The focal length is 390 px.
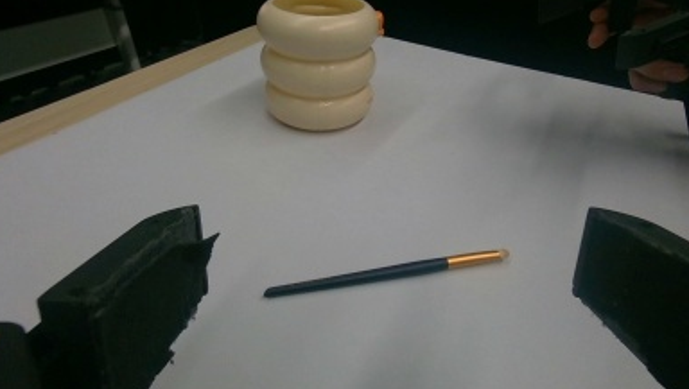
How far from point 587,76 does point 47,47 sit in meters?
1.759

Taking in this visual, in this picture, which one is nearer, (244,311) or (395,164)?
(244,311)

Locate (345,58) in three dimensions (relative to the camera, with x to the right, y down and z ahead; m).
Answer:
(0.001, -0.110, 0.316)

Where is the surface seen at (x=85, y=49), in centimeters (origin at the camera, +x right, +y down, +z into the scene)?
(-103.4, -58.0, 157.3)

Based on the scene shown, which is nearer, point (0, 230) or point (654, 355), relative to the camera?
point (654, 355)

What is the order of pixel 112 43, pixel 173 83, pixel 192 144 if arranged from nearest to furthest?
pixel 192 144, pixel 173 83, pixel 112 43

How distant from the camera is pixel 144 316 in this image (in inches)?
2.57

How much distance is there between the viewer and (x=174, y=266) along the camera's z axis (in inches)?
2.89

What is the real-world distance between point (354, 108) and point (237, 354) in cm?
22.8

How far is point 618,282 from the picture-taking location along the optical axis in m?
0.079

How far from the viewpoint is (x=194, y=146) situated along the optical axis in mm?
332

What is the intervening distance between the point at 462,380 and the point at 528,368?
37 millimetres

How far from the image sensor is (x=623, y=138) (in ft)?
1.214

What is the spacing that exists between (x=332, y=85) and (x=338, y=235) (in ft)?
0.436

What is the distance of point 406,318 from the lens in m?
0.216

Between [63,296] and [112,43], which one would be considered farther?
[112,43]

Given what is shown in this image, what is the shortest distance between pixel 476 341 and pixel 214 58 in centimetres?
47.1

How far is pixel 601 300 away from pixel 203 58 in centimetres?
53.9

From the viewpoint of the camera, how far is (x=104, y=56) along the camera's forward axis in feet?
5.465

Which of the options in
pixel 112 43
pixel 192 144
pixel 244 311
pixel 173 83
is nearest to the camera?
pixel 244 311

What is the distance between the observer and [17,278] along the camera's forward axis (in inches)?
8.88

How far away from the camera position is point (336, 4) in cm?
35.4

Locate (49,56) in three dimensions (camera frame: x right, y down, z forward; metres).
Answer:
(-1.103, -0.517, 1.479)
